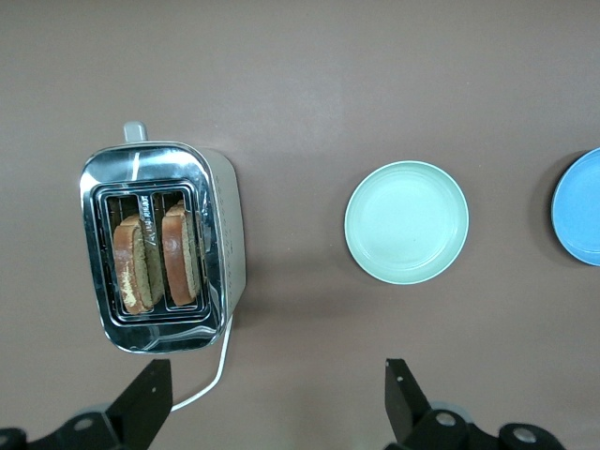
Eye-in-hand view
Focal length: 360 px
How long is a straight line from the fingertips to the bread slice located at x=178, y=244? Answer in m. 0.246
How far is the silver toaster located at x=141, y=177 from where the picture was taken? Answer in m. 0.401
I need to line up with the silver toaster. How far sideways? Answer in m. left by 0.169
